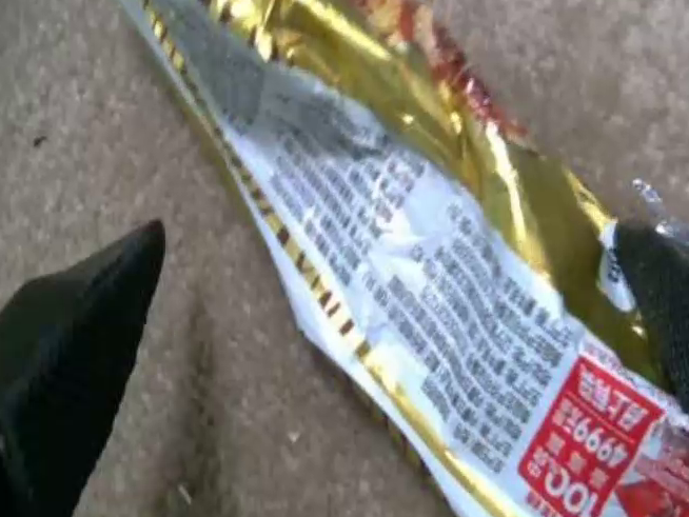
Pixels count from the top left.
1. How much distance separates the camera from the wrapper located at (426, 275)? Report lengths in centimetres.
12.0 cm.
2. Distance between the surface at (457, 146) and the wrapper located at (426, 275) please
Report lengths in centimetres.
2.4 cm.
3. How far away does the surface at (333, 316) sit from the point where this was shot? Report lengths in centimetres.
12.5 cm.
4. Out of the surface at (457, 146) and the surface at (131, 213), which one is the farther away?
The surface at (131, 213).
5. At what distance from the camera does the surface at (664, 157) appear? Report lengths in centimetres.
13.9 cm.
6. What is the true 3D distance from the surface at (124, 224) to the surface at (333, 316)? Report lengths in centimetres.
7.2 cm.
